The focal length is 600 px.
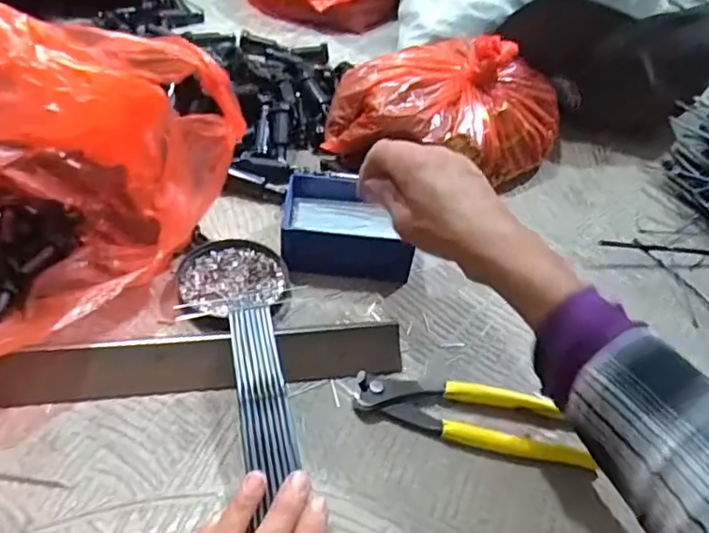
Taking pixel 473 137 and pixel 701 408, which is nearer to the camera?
pixel 701 408

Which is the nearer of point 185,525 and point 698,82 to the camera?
point 185,525

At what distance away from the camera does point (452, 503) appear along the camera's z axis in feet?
1.206

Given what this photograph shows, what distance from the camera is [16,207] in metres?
0.462

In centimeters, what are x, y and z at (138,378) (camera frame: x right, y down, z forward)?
(-14.4, 7.5, 40.0)

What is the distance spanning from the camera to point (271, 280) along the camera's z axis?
1.589 ft

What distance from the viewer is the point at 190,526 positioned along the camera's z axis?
0.340 m

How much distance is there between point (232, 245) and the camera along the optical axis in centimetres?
50.8

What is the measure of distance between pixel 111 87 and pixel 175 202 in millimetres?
103

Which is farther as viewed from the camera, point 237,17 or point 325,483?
point 237,17

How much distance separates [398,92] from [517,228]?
0.256 m

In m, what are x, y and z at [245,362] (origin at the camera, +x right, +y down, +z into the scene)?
(-0.073, 0.064, 0.399)

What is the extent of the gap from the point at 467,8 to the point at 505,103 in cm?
22.7

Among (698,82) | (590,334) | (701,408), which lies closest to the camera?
(701,408)

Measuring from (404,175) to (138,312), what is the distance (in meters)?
0.231

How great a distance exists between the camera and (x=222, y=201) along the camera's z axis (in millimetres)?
569

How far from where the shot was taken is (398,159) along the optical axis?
0.386 meters

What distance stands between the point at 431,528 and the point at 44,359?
265 mm

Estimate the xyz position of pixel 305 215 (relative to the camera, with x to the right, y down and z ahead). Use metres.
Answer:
(-0.043, -0.045, 0.526)

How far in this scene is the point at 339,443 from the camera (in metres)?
0.389

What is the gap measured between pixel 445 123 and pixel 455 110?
0.075 feet

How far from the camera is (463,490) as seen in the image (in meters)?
0.374

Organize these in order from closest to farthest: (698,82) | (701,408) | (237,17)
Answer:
(701,408) → (698,82) → (237,17)
